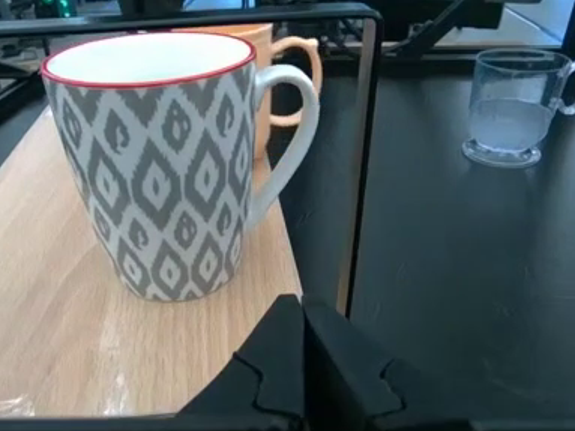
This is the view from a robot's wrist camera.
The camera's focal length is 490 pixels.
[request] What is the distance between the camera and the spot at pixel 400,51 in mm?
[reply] About 710 millimetres.
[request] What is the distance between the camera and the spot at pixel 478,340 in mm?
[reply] About 270 millimetres.
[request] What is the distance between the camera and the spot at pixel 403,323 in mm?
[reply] About 280 millimetres.
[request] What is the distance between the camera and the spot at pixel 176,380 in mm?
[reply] About 189 millimetres.
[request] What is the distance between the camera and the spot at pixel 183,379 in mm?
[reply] About 189 millimetres.
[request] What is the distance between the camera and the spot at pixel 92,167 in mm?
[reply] About 183 millimetres.
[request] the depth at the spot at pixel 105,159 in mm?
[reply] About 178 millimetres.
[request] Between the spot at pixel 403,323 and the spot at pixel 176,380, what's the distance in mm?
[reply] About 143 millimetres.
